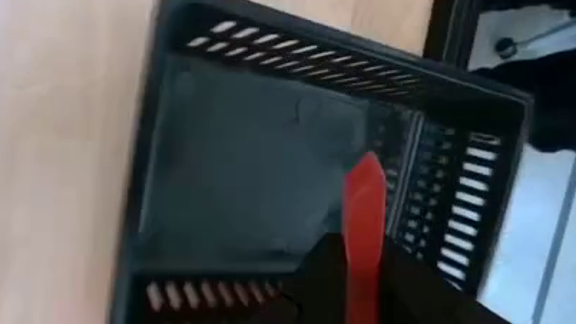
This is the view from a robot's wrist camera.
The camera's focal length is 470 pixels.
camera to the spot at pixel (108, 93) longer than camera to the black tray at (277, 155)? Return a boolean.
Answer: false
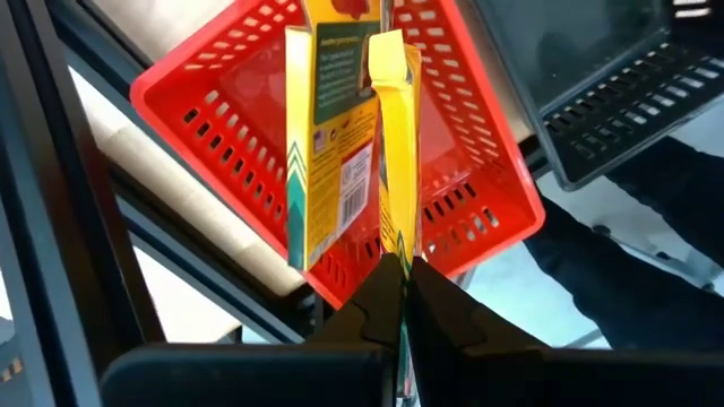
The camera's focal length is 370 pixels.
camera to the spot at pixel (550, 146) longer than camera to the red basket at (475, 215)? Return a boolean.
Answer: false
